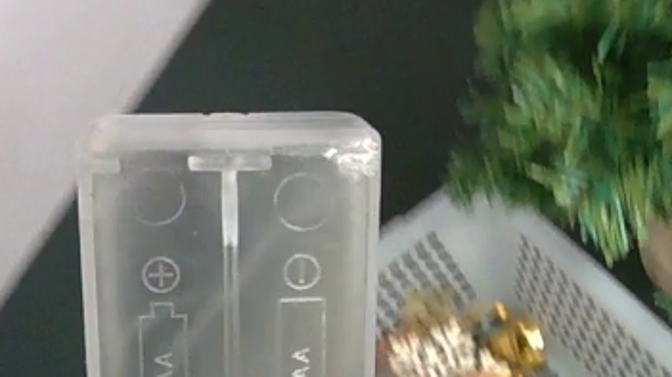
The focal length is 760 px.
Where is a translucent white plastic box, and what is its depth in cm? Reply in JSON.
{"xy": [230, 226], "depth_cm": 8.4}
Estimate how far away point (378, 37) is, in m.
0.693
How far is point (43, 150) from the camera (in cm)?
72.6
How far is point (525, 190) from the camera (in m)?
0.337
